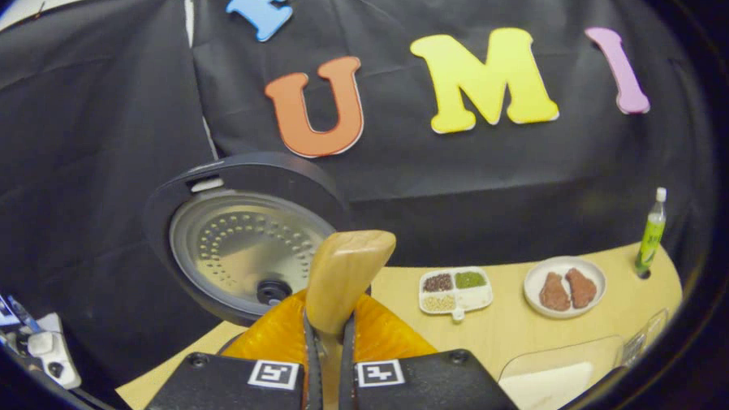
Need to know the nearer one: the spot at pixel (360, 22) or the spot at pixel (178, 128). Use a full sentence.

Between the spot at pixel (360, 22) and the spot at pixel (178, 128), the lens is nearest to the spot at pixel (360, 22).

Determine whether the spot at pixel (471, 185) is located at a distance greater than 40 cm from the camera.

yes

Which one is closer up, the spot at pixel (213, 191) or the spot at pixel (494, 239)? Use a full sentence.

Looking at the spot at pixel (213, 191) and the spot at pixel (494, 239), the camera sits closer to the spot at pixel (213, 191).

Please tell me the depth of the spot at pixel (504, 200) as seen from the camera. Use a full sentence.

The distance between the lens and the spot at pixel (504, 200) is 63 cm.

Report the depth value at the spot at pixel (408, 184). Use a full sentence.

The spot at pixel (408, 184) has a depth from the camera of 68 cm.

